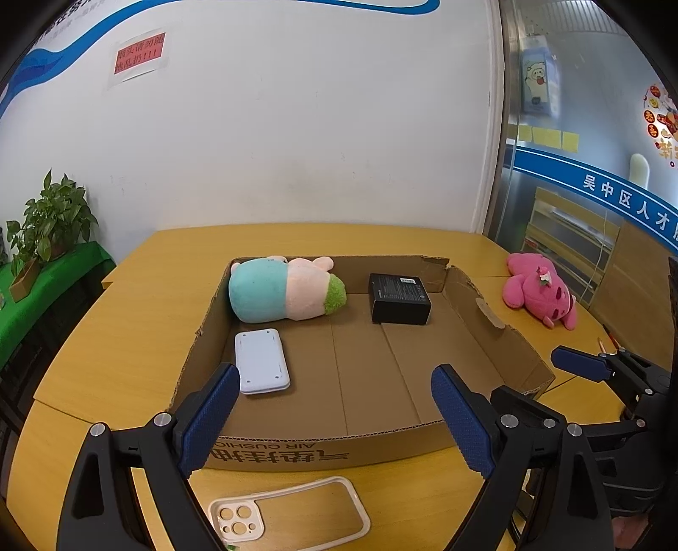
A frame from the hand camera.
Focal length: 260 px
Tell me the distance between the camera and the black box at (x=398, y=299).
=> 43.1 centimetres
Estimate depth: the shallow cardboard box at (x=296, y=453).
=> 19.5 centimetres
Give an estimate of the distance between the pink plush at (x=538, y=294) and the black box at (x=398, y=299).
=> 36.6 centimetres
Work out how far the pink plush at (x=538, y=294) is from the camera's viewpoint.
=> 46.8 centimetres
